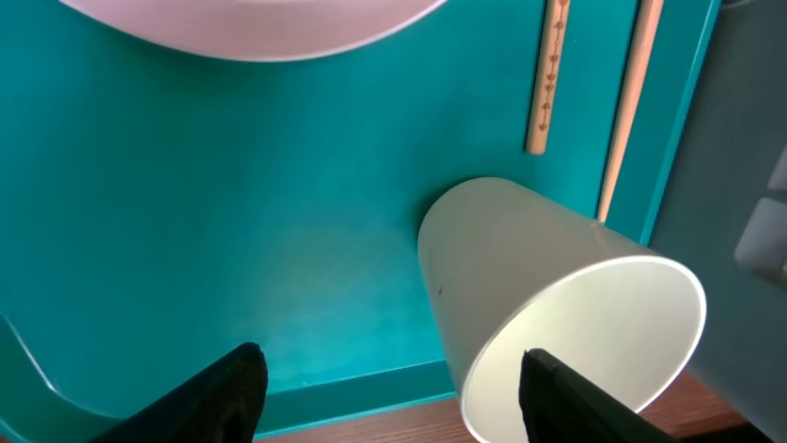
If someone accidentally deleted half the image and the part of the teal tray seen at (x=223, y=186) vanished, which half went, left or right?
Left.
Going by the picture, should the teal tray seen at (x=223, y=186) be shifted left or right to make it less off-centre?
Right.
